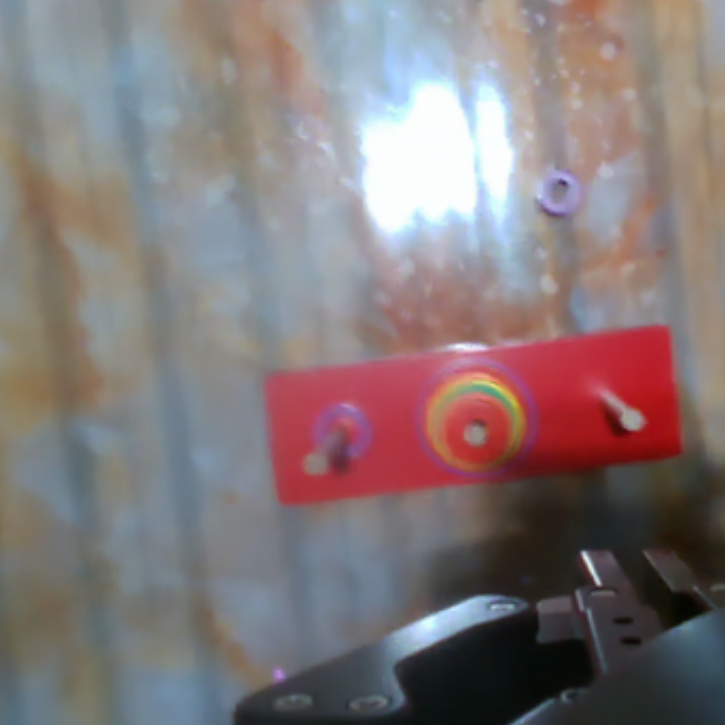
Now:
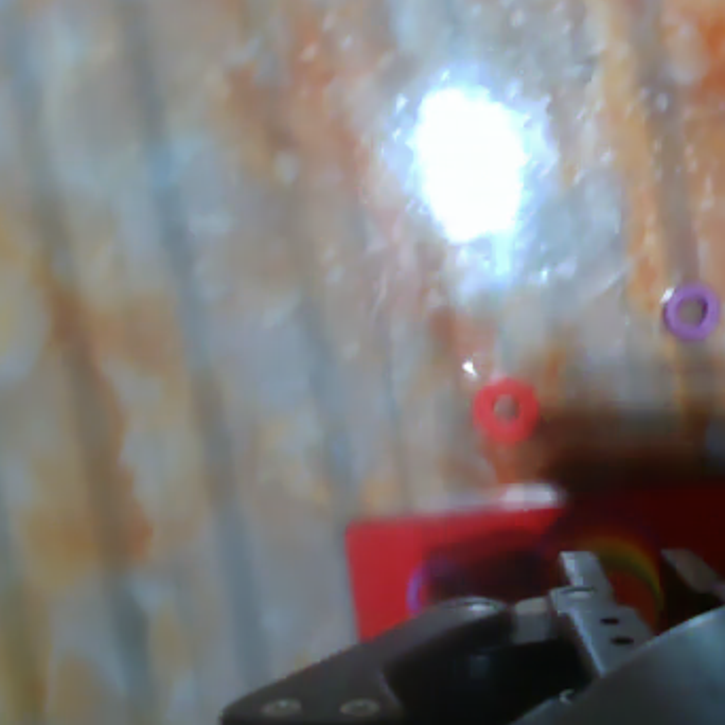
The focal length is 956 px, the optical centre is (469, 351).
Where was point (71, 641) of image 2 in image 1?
[29, 478]
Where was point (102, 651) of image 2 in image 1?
[56, 487]
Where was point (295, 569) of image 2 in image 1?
[227, 413]
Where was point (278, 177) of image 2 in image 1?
[222, 76]
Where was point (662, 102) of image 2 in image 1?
[540, 19]
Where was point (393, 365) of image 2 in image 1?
[313, 238]
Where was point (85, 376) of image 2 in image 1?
[49, 246]
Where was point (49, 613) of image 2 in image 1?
[11, 453]
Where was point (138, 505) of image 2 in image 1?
[92, 358]
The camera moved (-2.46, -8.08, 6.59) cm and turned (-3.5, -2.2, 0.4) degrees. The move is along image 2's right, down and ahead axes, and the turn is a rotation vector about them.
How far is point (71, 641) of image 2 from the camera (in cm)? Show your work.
In image 1: (29, 478)
Lens distortion: small
Without the rotation = (29, 478) rotated by (3.5, 2.2, -0.4) degrees = (76, 420)
Shift in y = 420 − 641 = -221 px
Pixels from centre = 420 − 351 = 69 px
Depth = (focal length × move down − pixels from centre × move ahead) ÷ shift = (956 × (-8.08) − 69 × 6.59) ÷ (-221) = (-7724.48 − 454.71) ÷ (-221) = -8179.19 ÷ (-221) = 37.0 cm
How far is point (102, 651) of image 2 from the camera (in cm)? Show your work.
In image 1: (56, 487)
Lens distortion: small
Without the rotation = (56, 487) rotated by (3.5, 2.2, -0.4) degrees = (102, 429)
Shift in y = 429 − 651 = -222 px
Pixels from centre = 429 − 351 = 78 px
Depth = (focal length × move down − pixels from centre × move ahead) ÷ shift = (956 × (-8.08) − 78 × 6.59) ÷ (-222) = (-7724.48 − 514.02) ÷ (-222) = -8238.5 ÷ (-222) = 37.1 cm
